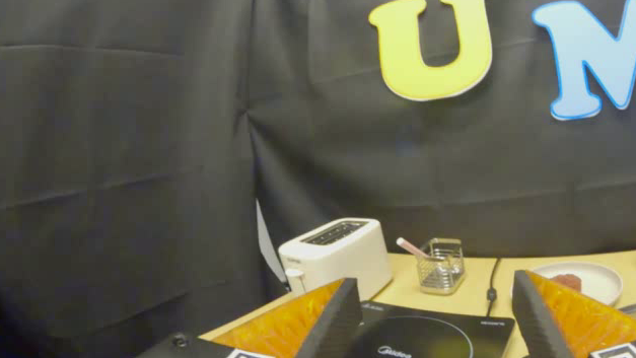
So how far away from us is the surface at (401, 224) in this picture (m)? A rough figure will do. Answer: The range from the camera to the surface at (401, 224) is 0.85 m.
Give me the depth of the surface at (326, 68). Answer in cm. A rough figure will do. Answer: Along the camera's viewing axis, the surface at (326, 68) is 92 cm out.
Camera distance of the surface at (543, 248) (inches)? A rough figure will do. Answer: From the lens, the surface at (543, 248) is about 25 in away.
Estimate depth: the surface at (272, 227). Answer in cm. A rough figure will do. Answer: Measured from the camera, the surface at (272, 227) is 114 cm away.
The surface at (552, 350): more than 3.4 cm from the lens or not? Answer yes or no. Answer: Yes.
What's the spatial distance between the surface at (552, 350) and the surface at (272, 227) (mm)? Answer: The Euclidean distance from the surface at (552, 350) to the surface at (272, 227) measures 1106 mm.
